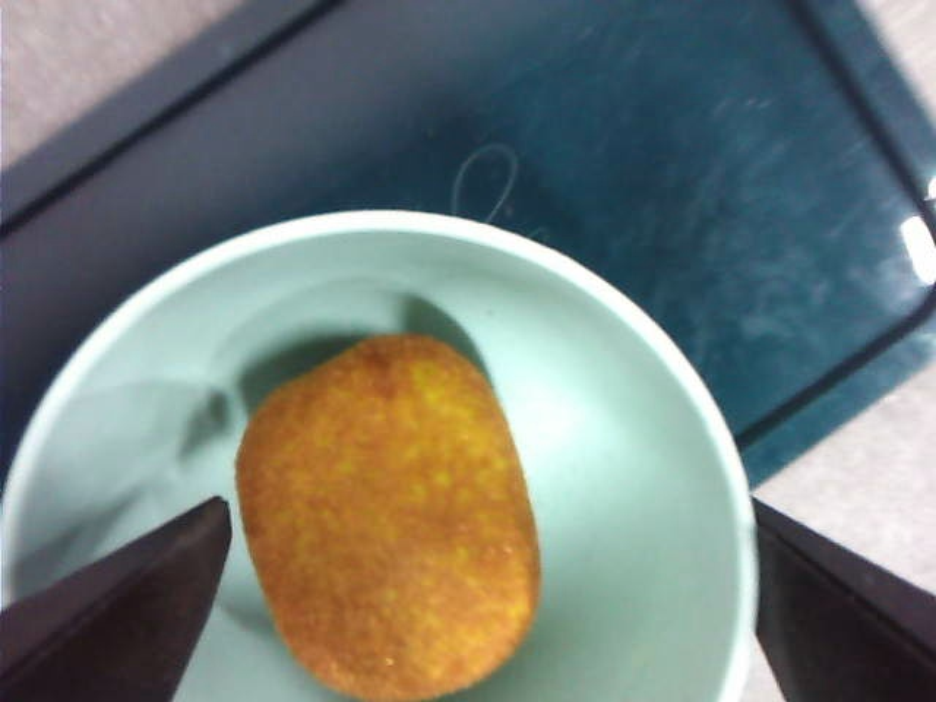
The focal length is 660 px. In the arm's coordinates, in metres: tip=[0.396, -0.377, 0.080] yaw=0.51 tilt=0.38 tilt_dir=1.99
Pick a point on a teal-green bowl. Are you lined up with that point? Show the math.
Teal-green bowl: at (642, 426)
Going straight down, the gripper lands at: (484, 511)
Error right in the picture ≈ 0.032 m
Error up in the picture ≈ 0.014 m
Picture right, in the arm's axes = (cos(yaw), sin(yaw)) = (cos(0.51), sin(0.51)) = (0.873, 0.488)
Picture up, in the arm's axes = (-sin(yaw), cos(yaw)) = (-0.488, 0.873)
Move = error right * picture right + error up * picture up = 0.032 * (0.873, 0.488) + 0.014 * (-0.488, 0.873) = (0.021, 0.028) m
Goal = tip + move = (0.396, -0.377) + (0.021, 0.028) = (0.417, -0.349) m
Distance to move = sqrt(0.021^2 + 0.028^2) = 0.035 m
Lined up (within 0.02 m)? 0.035 >= 0.02, so no
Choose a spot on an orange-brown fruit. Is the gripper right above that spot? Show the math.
Orange-brown fruit: at (389, 514)
Going straight down, the gripper lands at: (484, 511)
Error right in the picture ≈ -0.017 m
Error up in the picture ≈ 0.000 m
Picture right, in the arm's axes = (cos(yaw), sin(yaw)) = (cos(0.51), sin(0.51)) = (0.873, 0.488)
Picture up, in the arm's axes = (-sin(yaw), cos(yaw)) = (-0.488, 0.873)
Move = error right * picture right + error up * picture up = -0.017 * (0.873, 0.488) + 0.000 * (-0.488, 0.873) = (-0.015, -0.008) m
Goal = tip + move = (0.396, -0.377) + (-0.015, -0.008) = (0.381, -0.385) m
Distance to move = sqrt((-0.015)^2 + (-0.008)^2) = 0.017 m
Lined up (within 0.02 m)? 0.017 < 0.02, so yes
